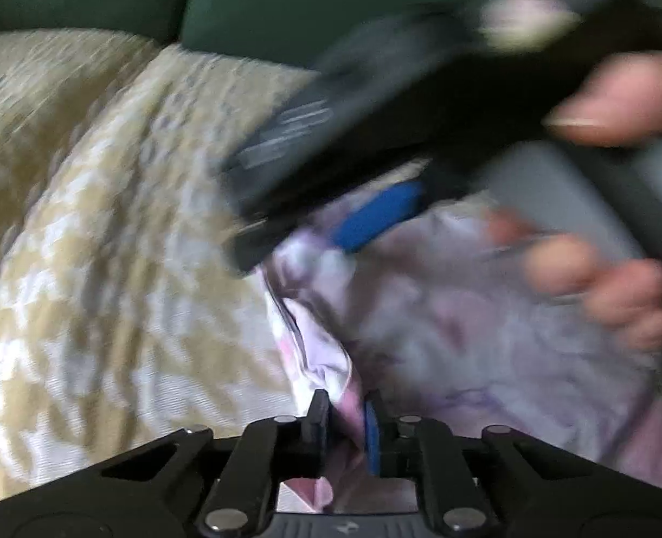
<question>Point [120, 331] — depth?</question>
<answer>0.18 metres.</answer>
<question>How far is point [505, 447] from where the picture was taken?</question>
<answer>0.08 metres.</answer>
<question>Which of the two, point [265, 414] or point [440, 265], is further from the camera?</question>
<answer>Point [440, 265].</answer>
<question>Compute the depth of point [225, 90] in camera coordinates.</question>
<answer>0.38 metres.</answer>
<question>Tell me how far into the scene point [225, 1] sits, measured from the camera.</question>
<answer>0.38 metres.</answer>
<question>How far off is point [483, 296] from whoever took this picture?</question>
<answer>0.27 metres.</answer>
